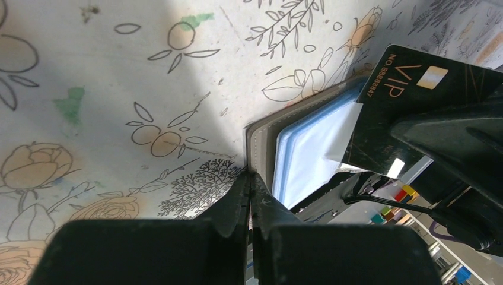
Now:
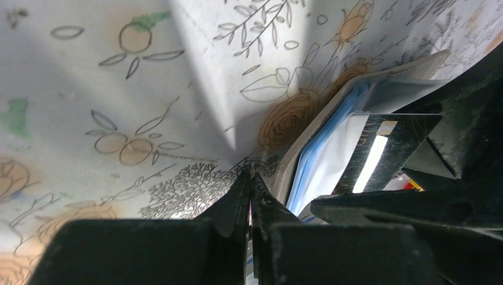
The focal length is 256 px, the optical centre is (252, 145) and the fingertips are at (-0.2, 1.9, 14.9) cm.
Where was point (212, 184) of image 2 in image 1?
[227, 181]
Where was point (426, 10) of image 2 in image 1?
[425, 22]
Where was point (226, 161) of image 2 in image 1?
[242, 158]
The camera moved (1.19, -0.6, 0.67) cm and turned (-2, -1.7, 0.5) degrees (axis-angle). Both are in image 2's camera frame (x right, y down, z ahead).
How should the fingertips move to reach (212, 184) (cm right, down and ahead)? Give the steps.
In image 1: (227, 181)
Lens distortion: small
With the camera's turn undone = (227, 181) rotated by (2, 1.7, -0.5) degrees = (235, 172)
Shift in x = 235 − 212 = 23 px
Pixels from centre = 235 − 252 = -17 px
Depth = (focal length × move right − pixels from centre × move ahead) ÷ shift = (256 × 1.19 − (-17) × 0.67) ÷ 23 = (304.64 − (-11.39)) ÷ 23 = 316.03 ÷ 23 = 13.7 cm
Right of the camera = (x − centre x) × depth ÷ focal length = (212 − 252) × 13.7 ÷ 256 = -2.1 cm
Down from the camera = (y − centre y) × depth ÷ focal length = (184 − 145) × 13.7 ÷ 256 = 2.1 cm
From the fingertips = (right, down, depth) − fingertips = (-2.1, 2.1, 13.7) − (-0.2, 1.9, 14.9) = (-1.9, 0.2, -1.2) cm
Between the fingers? yes
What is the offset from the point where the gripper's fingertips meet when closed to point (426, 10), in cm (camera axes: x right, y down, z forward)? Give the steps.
In image 1: (425, 22)
Lens distortion: small, but the shift is too small to rely on once the turn is undone
Depth by eye ≈ 13.7 cm
Right of the camera = (x − centre x) × depth ÷ focal length = (426 − 252) × 13.7 ÷ 256 = 9.3 cm
Down from the camera = (y − centre y) × depth ÷ focal length = (10 − 145) × 13.7 ÷ 256 = -7.2 cm
From the fingertips = (right, down, depth) − fingertips = (9.3, -7.2, 13.7) − (-0.2, 1.9, 14.9) = (9.5, -9.1, -1.2) cm
Between the fingers? no
